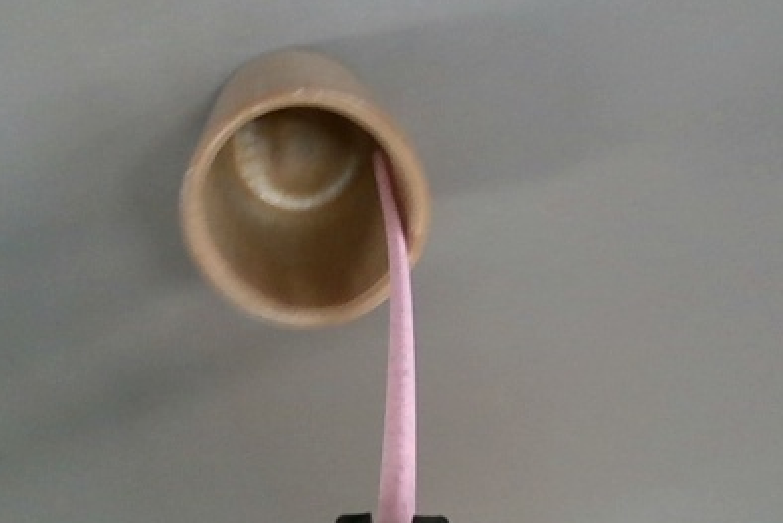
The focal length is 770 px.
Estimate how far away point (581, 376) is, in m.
0.43
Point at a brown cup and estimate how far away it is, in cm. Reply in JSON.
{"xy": [281, 203], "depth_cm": 35.3}
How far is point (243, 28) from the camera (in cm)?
34.4
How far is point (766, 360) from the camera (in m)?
0.44
